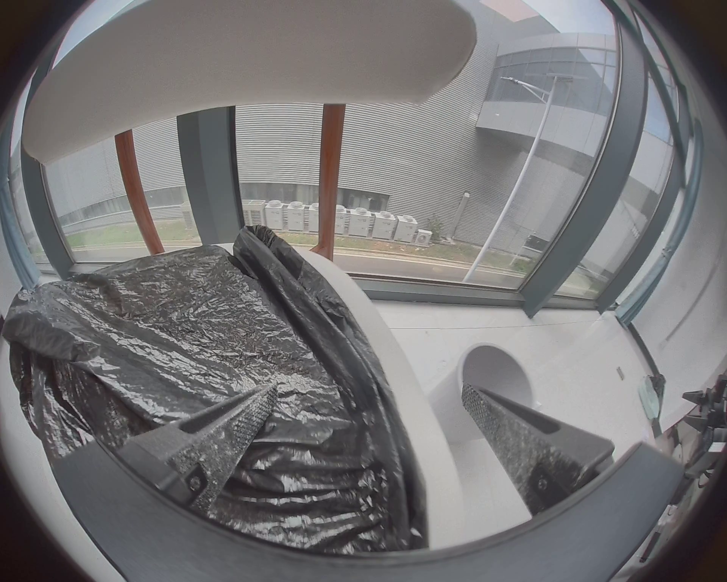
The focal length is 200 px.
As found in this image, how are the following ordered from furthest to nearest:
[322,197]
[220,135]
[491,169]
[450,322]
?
[450,322], [491,169], [220,135], [322,197]

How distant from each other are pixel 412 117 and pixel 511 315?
3.352 ft

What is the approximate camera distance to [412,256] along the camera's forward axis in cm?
76.5

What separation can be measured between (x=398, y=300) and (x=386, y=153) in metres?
0.548

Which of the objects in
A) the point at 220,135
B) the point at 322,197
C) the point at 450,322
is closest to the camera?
the point at 322,197

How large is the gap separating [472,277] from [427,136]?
2.154ft

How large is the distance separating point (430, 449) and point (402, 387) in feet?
0.164

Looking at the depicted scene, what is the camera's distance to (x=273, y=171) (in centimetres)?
50.2

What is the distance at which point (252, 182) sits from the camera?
0.513m

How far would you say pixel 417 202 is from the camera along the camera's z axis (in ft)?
2.024

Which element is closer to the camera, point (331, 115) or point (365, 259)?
point (331, 115)

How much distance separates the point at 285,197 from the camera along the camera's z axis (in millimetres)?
562

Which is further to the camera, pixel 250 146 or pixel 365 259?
pixel 365 259

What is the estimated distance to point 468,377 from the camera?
0.475m

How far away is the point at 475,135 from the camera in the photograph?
1.503 ft

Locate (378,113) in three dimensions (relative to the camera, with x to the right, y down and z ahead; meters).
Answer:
(0.044, -0.484, 0.421)

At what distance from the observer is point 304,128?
0.431m

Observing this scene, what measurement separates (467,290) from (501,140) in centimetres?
65.8

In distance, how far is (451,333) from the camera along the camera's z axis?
749mm

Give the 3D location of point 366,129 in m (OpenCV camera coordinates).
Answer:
(0.012, -0.449, 0.451)

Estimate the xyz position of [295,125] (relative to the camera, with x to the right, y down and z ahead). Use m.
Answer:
(-0.183, -0.454, 0.422)

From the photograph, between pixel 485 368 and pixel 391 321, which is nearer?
pixel 485 368

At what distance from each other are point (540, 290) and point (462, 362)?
2.936ft
